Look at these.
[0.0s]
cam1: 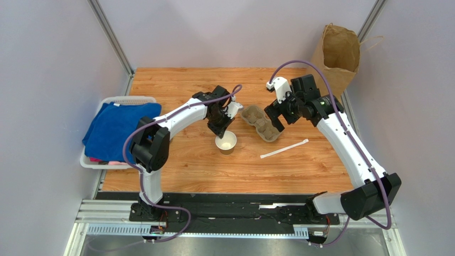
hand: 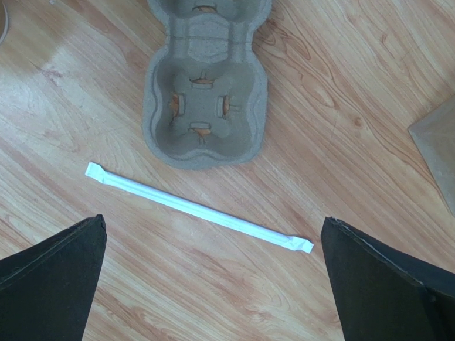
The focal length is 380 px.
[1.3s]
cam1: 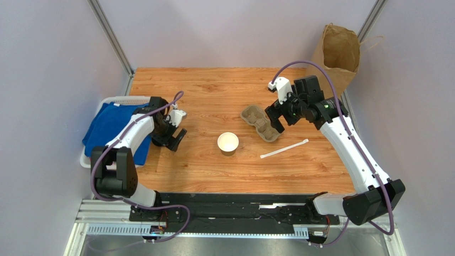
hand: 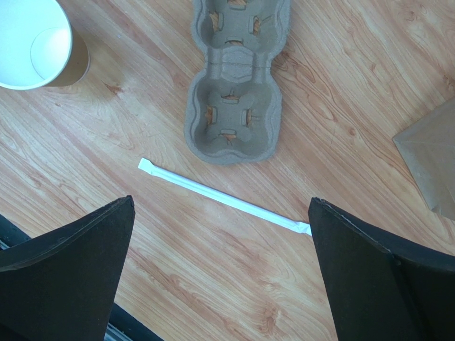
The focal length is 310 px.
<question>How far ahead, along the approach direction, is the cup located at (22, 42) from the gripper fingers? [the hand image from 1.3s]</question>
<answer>Close to 19.5 cm.</answer>
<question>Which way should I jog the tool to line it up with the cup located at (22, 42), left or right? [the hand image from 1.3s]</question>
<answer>It's left for the cup located at (22, 42).</answer>
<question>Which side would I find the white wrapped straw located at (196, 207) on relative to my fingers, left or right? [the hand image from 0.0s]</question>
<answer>Left, that's it.</answer>
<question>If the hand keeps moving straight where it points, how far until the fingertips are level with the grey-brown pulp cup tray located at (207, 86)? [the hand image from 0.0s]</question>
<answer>That'd be 20.7 cm.</answer>
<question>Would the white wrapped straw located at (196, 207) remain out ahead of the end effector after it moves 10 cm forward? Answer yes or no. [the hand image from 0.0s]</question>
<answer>yes</answer>
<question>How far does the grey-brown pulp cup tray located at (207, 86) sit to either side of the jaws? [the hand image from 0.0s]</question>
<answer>Approximately 0.7 cm to the left.</answer>
